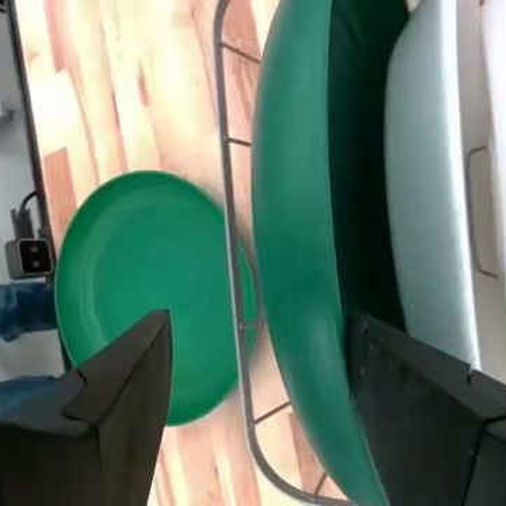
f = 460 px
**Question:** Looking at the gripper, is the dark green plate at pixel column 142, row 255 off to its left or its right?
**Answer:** left

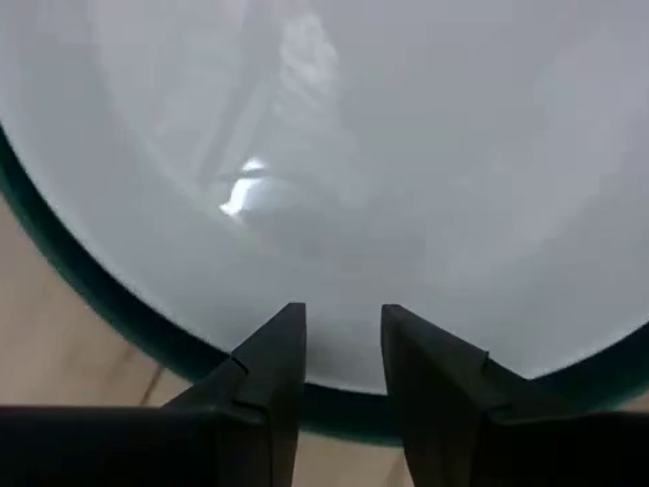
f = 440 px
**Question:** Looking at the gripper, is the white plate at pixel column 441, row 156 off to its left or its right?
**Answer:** right

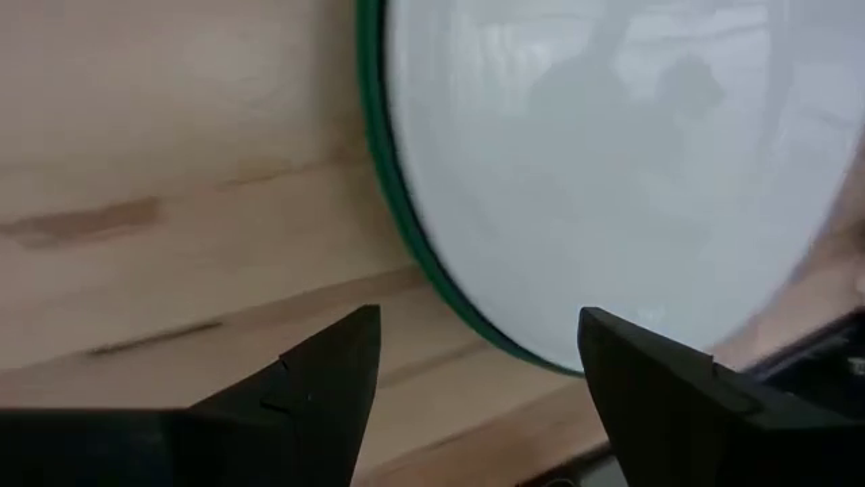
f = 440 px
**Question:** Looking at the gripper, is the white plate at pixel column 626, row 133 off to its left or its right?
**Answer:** right

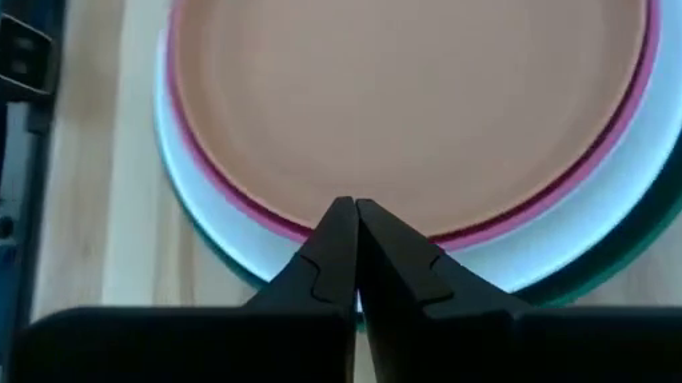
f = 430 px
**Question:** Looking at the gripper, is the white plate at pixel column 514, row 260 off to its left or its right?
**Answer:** right

